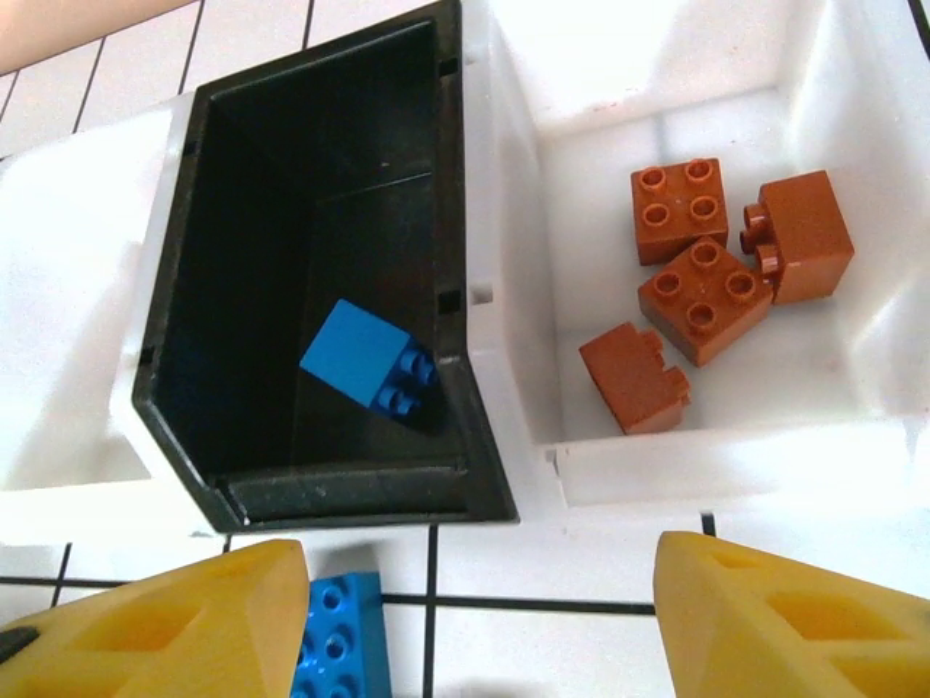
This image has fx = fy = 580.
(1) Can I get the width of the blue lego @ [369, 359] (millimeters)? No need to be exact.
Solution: 31
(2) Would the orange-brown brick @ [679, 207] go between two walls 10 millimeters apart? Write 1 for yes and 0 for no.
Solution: 0
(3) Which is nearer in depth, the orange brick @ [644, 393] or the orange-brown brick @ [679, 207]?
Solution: orange brick
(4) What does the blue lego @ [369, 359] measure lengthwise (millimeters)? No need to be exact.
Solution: 47
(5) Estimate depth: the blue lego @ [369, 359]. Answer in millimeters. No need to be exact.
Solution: 218
